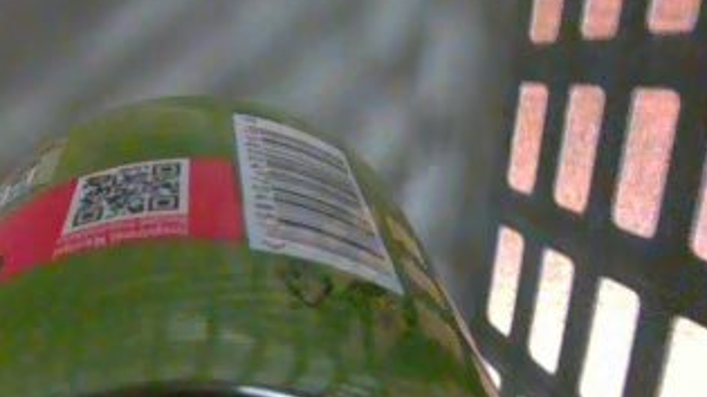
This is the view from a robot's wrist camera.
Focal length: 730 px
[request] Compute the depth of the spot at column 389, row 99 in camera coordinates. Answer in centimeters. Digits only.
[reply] 20.6
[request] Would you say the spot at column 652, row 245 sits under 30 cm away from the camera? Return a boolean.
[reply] true
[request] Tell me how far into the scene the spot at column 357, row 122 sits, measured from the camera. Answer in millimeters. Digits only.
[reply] 206
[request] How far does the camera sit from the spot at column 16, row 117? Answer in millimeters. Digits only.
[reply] 192
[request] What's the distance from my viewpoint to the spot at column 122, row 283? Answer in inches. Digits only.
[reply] 2.6
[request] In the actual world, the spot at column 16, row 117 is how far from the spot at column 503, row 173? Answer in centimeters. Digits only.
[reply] 13.3
